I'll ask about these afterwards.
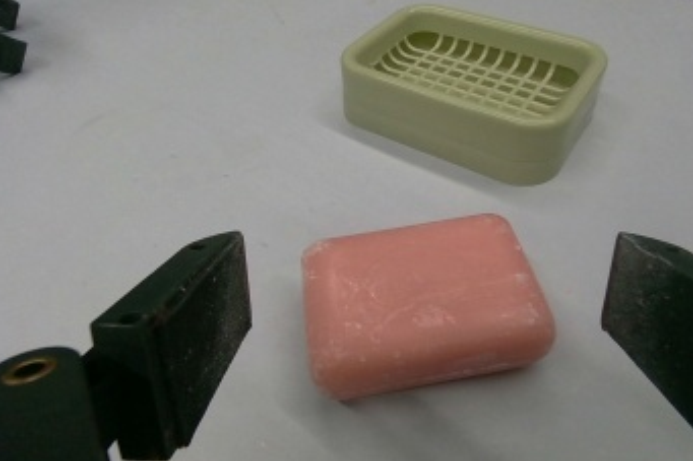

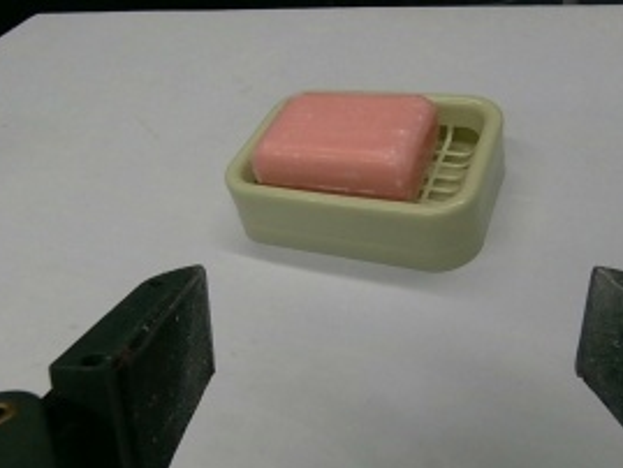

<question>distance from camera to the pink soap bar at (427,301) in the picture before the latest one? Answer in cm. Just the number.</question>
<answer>13.7</answer>
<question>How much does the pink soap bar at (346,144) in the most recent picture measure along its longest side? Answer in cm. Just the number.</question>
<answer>7.6</answer>
